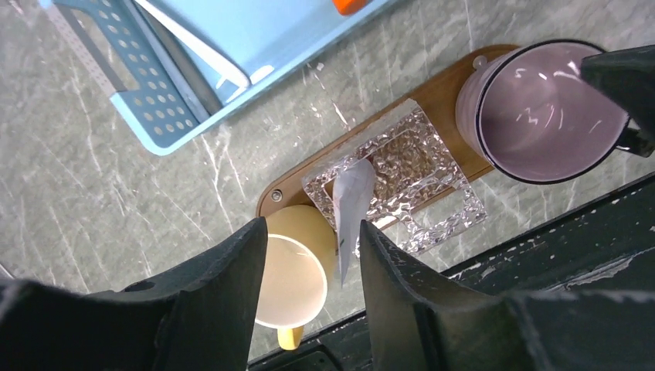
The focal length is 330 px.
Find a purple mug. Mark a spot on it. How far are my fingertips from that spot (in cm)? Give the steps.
Where the fingertips would meet: pixel (312, 226), depth ≈ 14.9 cm
Purple mug: pixel (540, 123), depth ≈ 27.5 cm
Forward = object depth - fingertip depth = 27.5 - 14.9 = 12.6 cm
Right of the fingertips ≈ 18.4 cm
Down from the fingertips ≈ -7.1 cm
Total distance = sqrt(forward^2 + right^2 + down^2) = sqrt(12.6^2 + 18.4^2 + (-7.1)^2) = 23.4 cm
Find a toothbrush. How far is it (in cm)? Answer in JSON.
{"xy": [219, 63], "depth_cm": 32.6}
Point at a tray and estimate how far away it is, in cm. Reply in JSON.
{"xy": [435, 94], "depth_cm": 29.4}
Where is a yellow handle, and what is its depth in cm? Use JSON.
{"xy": [290, 335], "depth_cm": 27.4}
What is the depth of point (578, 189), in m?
0.324
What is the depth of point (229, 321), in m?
0.091
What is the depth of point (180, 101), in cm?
34.1
